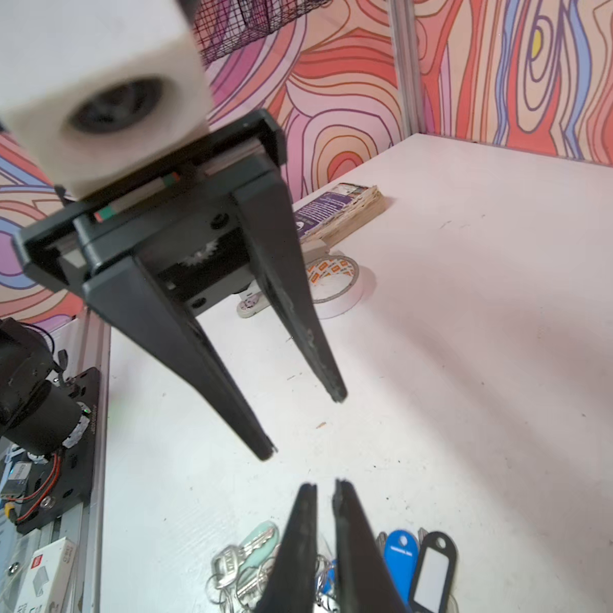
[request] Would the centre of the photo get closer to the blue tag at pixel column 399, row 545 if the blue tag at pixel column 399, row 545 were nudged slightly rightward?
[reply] No.
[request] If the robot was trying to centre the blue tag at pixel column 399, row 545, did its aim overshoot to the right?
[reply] No.
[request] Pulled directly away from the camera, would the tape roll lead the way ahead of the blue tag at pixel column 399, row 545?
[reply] Yes.
